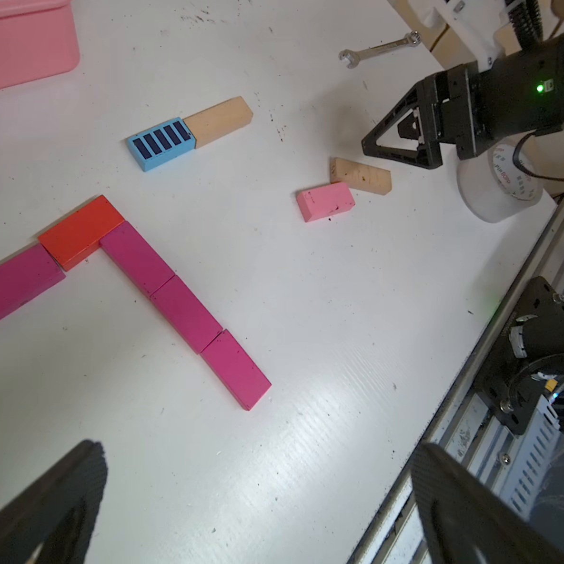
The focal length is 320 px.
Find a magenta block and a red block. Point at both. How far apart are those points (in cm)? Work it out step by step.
Magenta block: pixel (13, 284), depth ≈ 23.2 cm
Red block: pixel (82, 232), depth ≈ 25.5 cm
Offset in the image plane ≈ 5.4 cm
Depth offset = 25.5 − 23.2 = 2.3 cm
Total distance = √(offset in the image plane² + depth offset²) = √(5.4² + 2.3²) = 5.9 cm
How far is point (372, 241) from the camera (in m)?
0.359
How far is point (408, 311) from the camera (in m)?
0.347
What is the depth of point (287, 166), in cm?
35.2
